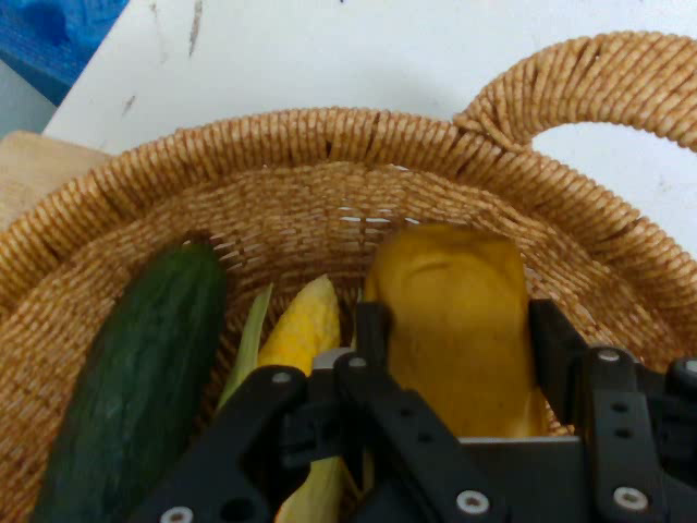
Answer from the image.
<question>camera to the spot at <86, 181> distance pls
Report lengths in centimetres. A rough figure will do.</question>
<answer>21 centimetres</answer>
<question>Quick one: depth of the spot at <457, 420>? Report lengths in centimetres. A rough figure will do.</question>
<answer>18 centimetres</answer>
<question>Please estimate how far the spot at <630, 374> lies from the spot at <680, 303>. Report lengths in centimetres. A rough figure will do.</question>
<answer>7 centimetres</answer>
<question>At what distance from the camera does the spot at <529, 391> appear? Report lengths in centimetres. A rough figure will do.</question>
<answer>18 centimetres</answer>
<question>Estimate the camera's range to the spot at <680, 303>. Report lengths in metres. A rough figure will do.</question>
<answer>0.20 metres</answer>
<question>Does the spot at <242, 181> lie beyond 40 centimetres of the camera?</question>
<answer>no</answer>
